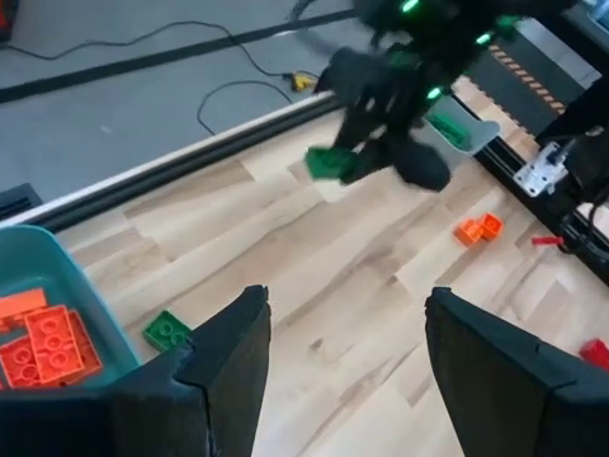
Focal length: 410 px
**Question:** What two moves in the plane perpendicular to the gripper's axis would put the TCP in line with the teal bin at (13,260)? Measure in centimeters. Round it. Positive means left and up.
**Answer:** [+30, -10]

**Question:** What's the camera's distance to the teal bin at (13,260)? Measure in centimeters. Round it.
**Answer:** 39

